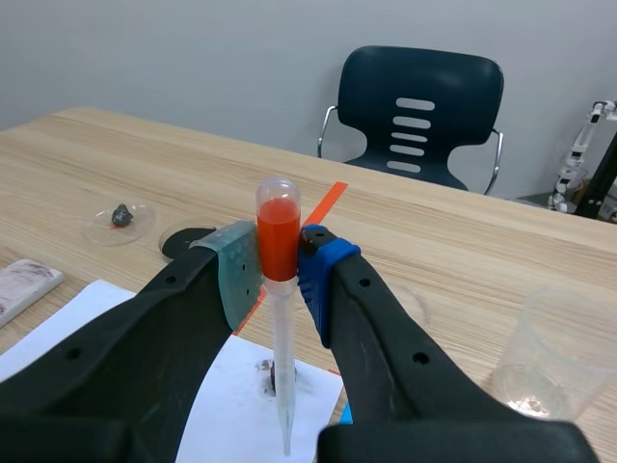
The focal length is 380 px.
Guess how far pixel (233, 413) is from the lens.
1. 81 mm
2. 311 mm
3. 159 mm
2
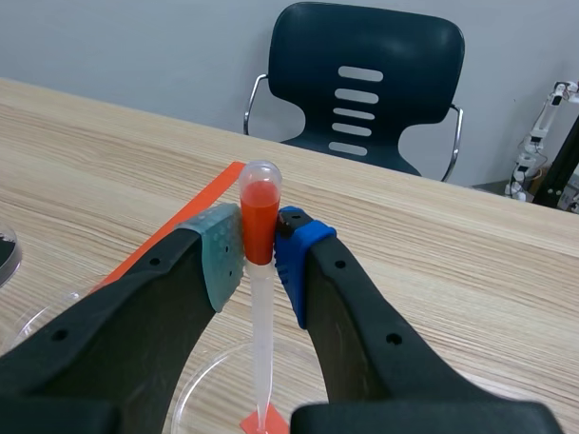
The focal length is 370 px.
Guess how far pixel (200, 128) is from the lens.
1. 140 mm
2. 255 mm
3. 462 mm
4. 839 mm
3
